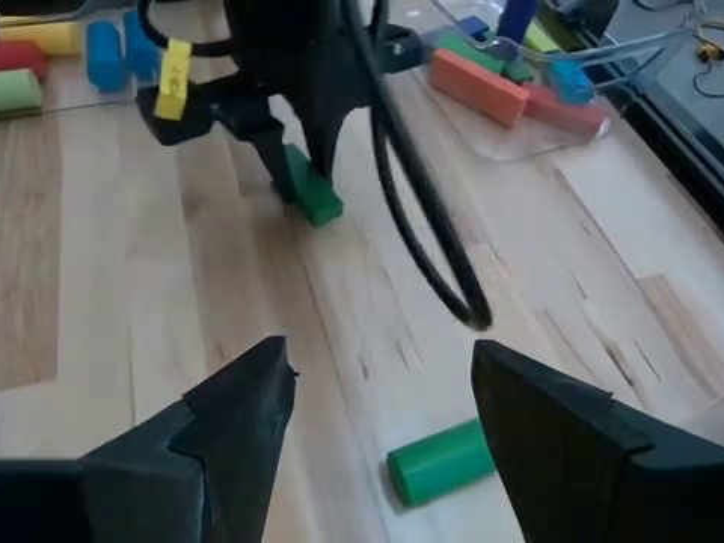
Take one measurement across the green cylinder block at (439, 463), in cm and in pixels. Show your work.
Real size ≈ 2.9 cm
Edges: (429, 437), (451, 491)
Apparent size = √((451 − 429)² + (491 − 437)²) = 58 px
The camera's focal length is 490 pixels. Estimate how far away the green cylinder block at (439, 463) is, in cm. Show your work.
Depth = focal length × real size ÷ apparent size = 490 × 2.9 ÷ 58 = 24.5 cm
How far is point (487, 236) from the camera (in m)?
0.367
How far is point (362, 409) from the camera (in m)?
0.291
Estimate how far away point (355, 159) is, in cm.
40.3
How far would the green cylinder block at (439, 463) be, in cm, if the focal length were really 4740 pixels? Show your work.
Depth = focal length × real size ÷ apparent size = 4740 × 2.9 ÷ 58 = 237.0 cm
